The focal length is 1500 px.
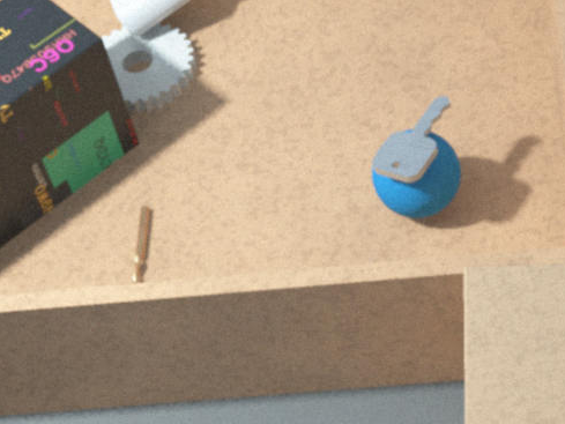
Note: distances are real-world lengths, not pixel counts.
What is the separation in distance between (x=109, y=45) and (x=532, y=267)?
29.9cm

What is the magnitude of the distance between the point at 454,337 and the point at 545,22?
0.697 feet

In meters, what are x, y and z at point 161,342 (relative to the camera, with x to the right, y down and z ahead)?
(-0.049, 0.052, 0.607)

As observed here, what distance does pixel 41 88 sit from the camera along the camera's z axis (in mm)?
671

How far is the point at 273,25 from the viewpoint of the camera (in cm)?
77.4

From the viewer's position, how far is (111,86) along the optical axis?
0.70 metres

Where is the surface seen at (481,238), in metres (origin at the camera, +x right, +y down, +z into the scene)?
(0.088, 0.012, 0.667)

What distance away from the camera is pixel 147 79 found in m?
0.75

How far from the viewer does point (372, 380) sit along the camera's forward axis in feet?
2.06

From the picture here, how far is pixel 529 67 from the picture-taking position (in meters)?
0.73

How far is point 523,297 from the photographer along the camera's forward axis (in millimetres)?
551

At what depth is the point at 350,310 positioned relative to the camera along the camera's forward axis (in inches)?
23.15
